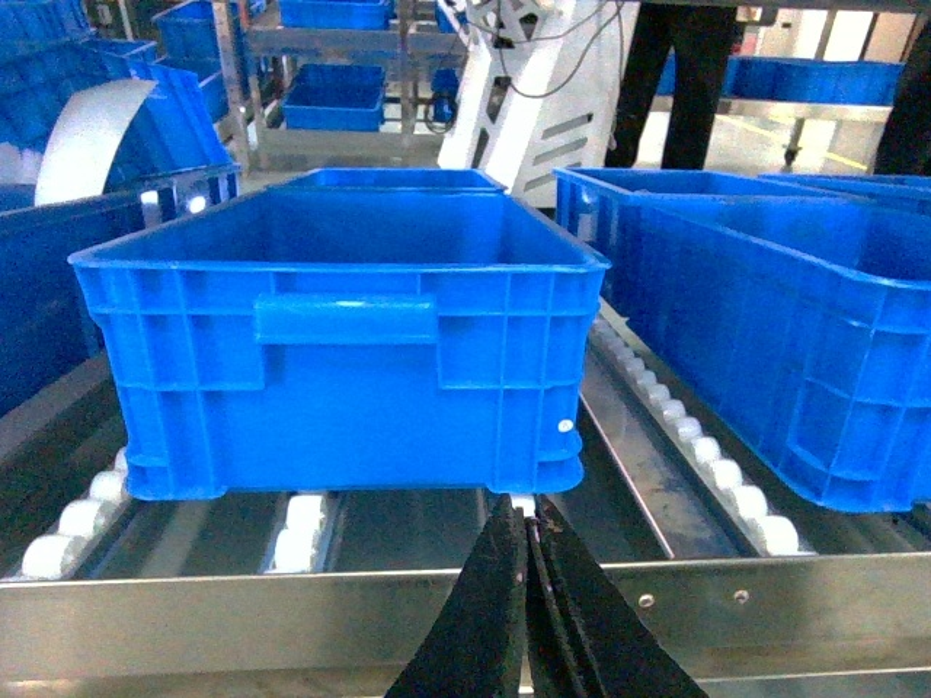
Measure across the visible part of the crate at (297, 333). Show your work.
Actual span ~ 29.0 cm
Endpoints: (104, 338), (590, 327)
Apparent span = sqrt((590 - 104)**2 + (338 - 327)**2) = 486 px
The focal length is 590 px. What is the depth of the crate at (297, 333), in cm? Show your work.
Distance from the camera = focal length * actual span / apparent span = 590 * 29.0 / 486 = 35.2 cm
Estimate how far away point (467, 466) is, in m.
0.397
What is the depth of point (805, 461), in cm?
40.6
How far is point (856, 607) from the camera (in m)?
0.347
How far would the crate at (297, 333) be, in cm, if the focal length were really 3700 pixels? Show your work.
Distance from the camera = focal length * actual span / apparent span = 3700 * 29.0 / 486 = 220.8 cm
